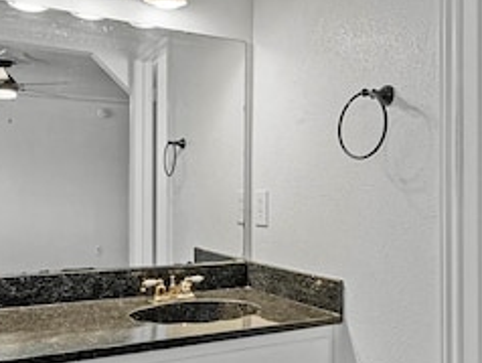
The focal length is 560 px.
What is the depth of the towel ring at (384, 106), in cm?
160.3
